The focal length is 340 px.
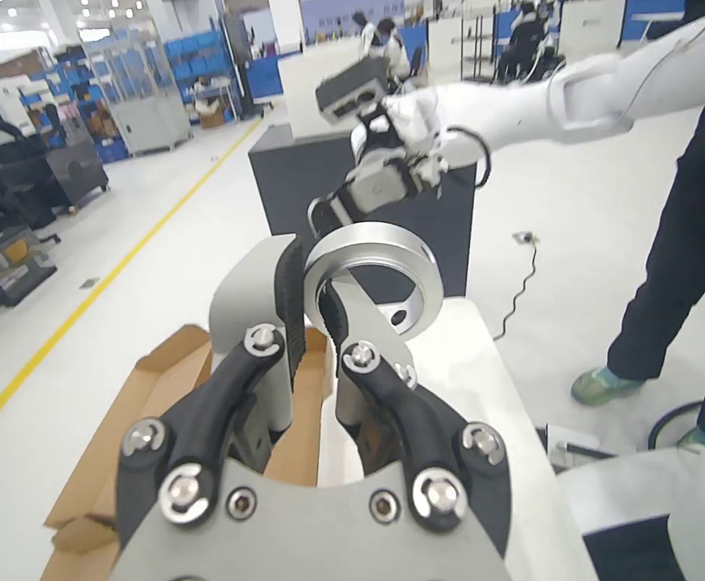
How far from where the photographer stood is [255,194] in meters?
3.24

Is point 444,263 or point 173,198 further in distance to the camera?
point 173,198

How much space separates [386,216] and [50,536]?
5.330ft

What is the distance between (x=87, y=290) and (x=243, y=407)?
2844 millimetres

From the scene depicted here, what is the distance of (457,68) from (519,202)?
4.67 metres

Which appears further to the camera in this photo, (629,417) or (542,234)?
(542,234)

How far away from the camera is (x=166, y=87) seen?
4979 mm

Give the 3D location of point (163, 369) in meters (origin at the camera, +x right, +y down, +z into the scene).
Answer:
(-0.405, 0.173, 0.689)

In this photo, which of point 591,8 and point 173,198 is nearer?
point 173,198

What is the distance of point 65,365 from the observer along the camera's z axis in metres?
1.65

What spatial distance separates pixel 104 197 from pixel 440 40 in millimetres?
5915

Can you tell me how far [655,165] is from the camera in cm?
277.1

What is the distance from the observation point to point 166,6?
4.41m

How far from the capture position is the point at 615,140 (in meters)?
3.28

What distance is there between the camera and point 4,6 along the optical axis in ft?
15.24

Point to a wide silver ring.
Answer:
(370, 261)

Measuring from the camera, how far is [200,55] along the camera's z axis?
4.95 m

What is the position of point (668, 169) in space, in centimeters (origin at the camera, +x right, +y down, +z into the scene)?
(246.6, -93.7, 268.2)
